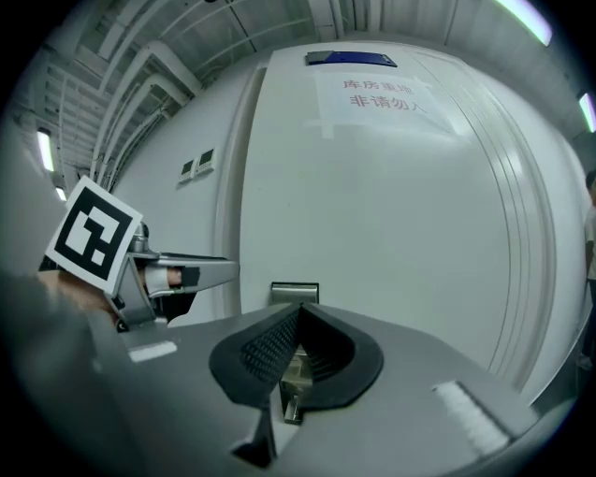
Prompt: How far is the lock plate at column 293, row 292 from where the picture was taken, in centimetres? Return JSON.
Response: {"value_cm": 19.4}

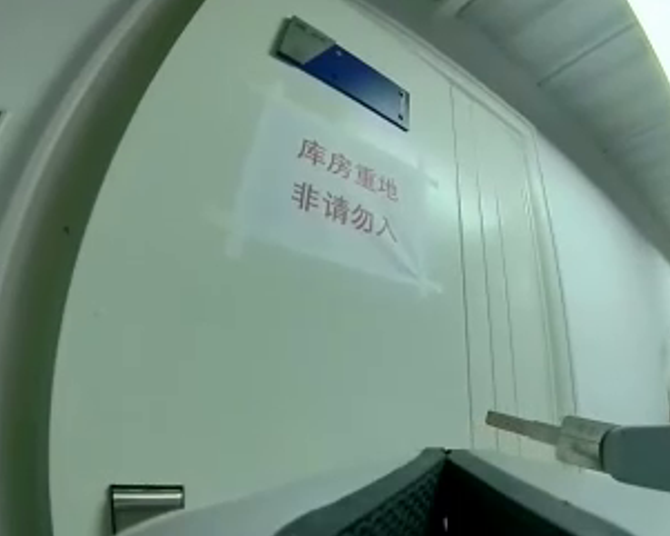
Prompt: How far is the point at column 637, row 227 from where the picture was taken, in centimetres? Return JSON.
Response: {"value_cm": 145.8}

